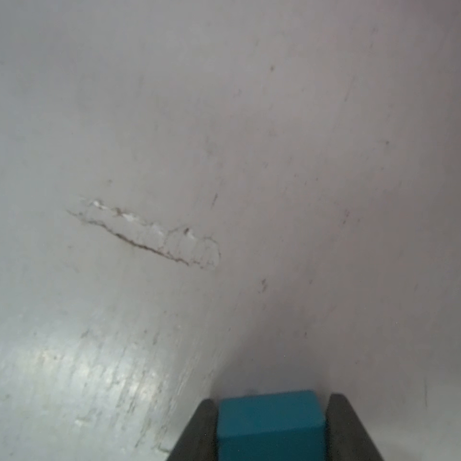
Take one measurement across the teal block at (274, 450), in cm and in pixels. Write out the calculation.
Actual span: about 2.6 cm
Edges: (218, 452), (325, 450)
Span in the image = sqrt((325 - 218)^2 + (452 - 450)^2) = 107 px
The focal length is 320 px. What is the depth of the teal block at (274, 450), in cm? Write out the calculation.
Distance = focal length * actual span / span in the image = 320 * 2.6 / 107 = 7.8 cm
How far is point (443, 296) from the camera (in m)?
0.094
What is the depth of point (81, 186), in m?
0.081
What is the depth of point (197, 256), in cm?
8.7
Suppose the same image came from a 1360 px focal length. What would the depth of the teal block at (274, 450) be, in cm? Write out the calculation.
Distance = focal length * actual span / span in the image = 1360 * 2.6 / 107 = 33.0 cm
